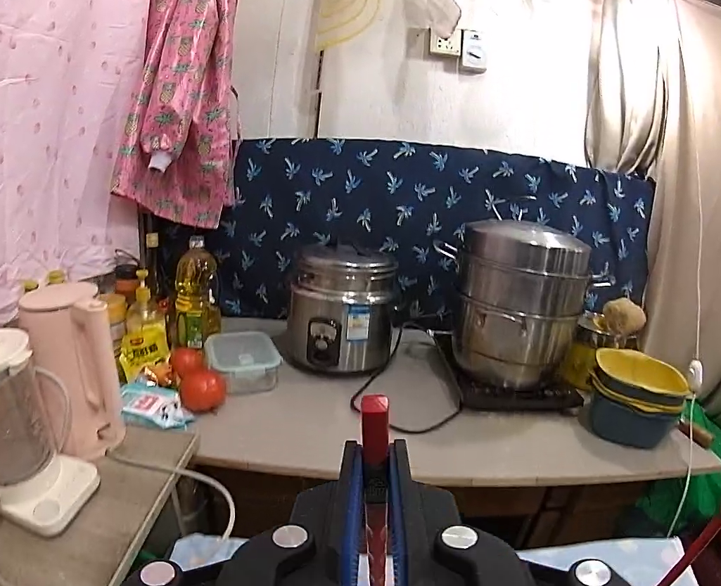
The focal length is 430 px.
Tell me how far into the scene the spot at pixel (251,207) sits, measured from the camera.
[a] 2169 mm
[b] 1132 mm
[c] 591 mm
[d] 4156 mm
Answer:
b
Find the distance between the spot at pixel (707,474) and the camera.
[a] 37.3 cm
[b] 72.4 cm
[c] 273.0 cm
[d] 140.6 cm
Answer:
b
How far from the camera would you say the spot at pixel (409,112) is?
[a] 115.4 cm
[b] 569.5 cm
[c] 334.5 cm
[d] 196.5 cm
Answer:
a
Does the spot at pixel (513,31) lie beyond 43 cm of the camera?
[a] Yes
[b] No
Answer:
a
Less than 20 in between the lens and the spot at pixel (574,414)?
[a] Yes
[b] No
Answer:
b
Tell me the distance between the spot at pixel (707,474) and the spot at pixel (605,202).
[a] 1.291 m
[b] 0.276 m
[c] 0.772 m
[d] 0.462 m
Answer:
c
